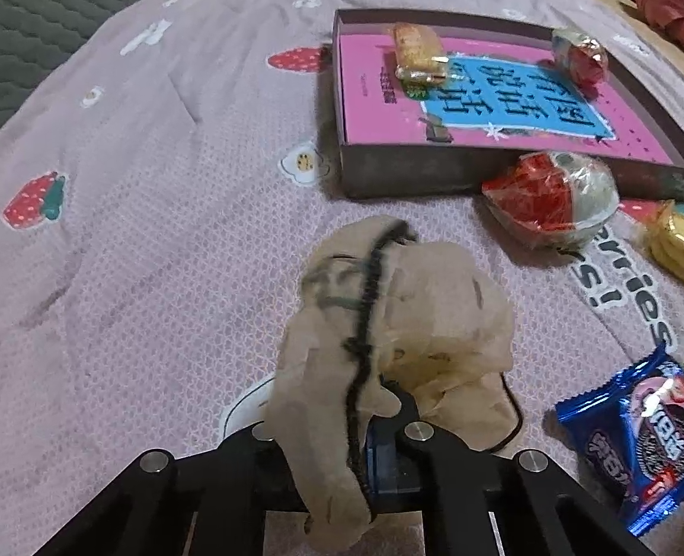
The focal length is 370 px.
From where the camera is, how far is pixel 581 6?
17.10 inches

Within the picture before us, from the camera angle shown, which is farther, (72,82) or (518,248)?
(72,82)

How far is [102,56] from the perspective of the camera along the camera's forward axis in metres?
0.333

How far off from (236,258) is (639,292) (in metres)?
0.217

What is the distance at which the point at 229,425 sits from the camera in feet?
0.420

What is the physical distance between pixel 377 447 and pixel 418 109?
0.232 m

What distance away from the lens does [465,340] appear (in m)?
0.089

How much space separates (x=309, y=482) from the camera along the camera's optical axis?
0.067m

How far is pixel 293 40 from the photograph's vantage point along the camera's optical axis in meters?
0.307

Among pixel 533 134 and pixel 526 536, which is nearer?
pixel 526 536

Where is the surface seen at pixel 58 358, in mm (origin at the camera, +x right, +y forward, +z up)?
(-143, 141, -42)

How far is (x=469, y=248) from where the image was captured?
17.9 cm

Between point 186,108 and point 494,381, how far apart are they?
0.278 meters

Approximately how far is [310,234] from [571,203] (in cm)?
13.1

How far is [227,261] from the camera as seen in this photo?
0.172 metres

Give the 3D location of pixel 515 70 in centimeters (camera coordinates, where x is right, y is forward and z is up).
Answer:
(16.4, 27.7, 19.4)

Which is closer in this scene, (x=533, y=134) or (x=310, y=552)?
(x=310, y=552)

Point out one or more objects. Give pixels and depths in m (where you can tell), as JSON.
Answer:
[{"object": "beige scrunchie", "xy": [400, 333], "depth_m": 0.079}, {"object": "blue cookie packet", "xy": [642, 434]}]
